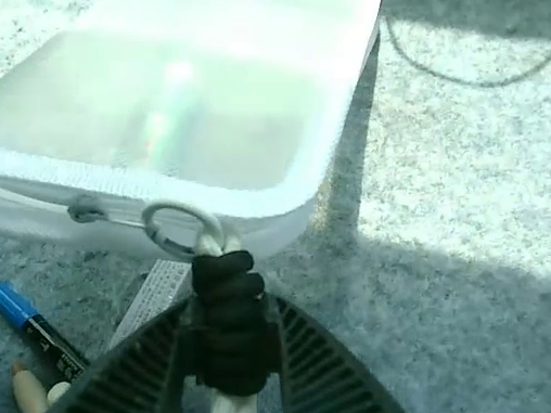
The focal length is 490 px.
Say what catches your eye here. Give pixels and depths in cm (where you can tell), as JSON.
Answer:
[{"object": "metal ring", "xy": [178, 227]}, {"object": "black zipper pull cord", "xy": [228, 304]}, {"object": "blue-capped marker", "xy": [37, 331], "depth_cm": 19.9}]

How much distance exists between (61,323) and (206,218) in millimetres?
112

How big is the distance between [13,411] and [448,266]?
0.620 feet

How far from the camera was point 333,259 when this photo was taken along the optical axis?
215mm

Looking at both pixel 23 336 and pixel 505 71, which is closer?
pixel 23 336

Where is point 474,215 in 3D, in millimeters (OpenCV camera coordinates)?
(88, 4, 220)

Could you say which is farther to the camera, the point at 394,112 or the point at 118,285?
the point at 394,112

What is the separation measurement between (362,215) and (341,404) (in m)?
0.142

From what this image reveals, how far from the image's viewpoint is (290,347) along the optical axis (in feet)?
0.344

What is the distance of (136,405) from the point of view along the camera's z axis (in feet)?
0.284

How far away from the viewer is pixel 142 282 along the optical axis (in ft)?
0.706

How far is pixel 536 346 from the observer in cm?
19.3

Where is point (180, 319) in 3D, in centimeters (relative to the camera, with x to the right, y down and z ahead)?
(-2.2, 2.6, 11.3)

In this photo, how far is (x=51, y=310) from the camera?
0.212m

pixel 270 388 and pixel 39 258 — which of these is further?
pixel 39 258

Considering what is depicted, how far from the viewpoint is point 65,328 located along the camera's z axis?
208mm

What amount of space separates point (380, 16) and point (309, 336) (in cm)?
22.6

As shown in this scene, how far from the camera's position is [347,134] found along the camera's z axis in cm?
24.5
